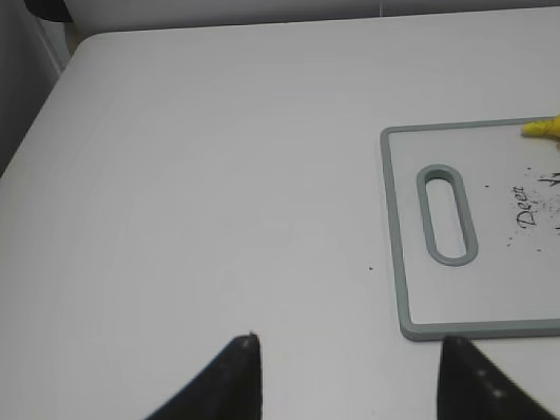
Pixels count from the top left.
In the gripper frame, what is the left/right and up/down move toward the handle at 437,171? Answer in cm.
8.2 centimeters to the right; 3.5 centimeters down
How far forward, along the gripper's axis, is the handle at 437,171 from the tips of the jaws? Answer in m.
0.355 meters
